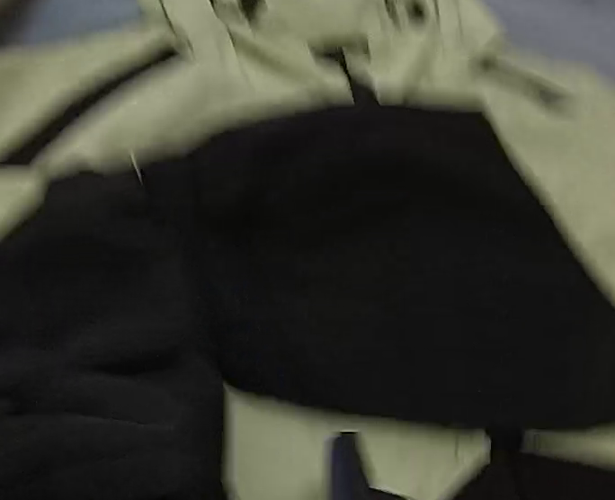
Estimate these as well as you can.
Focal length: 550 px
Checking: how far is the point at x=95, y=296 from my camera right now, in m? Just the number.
0.167
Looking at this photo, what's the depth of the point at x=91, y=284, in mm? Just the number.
170
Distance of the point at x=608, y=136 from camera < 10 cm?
No
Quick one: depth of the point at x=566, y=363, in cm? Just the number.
19.1
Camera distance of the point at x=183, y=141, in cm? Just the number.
23.5
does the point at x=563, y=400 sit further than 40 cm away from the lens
No
